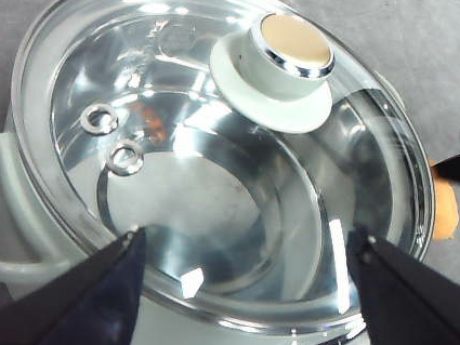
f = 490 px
Q: What's the range from the camera to the lid seen at (x=218, y=142)?
A: 37.9 centimeters
Q: Is the lid seen at (x=218, y=142) positioned to the left or right of the gripper in this frame?
A: left
